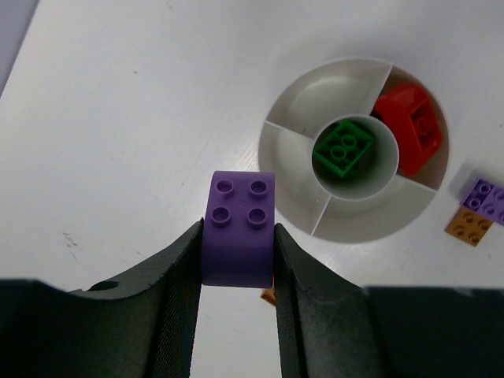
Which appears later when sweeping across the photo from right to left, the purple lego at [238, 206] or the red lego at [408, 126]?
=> The purple lego.
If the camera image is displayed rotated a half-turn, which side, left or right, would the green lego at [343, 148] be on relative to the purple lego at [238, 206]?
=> Left.
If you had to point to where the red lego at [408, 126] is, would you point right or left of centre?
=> Right.
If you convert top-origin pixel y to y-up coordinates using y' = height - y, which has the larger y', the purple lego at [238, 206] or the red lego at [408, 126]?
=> The red lego.
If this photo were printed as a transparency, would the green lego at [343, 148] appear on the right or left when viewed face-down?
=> Left.
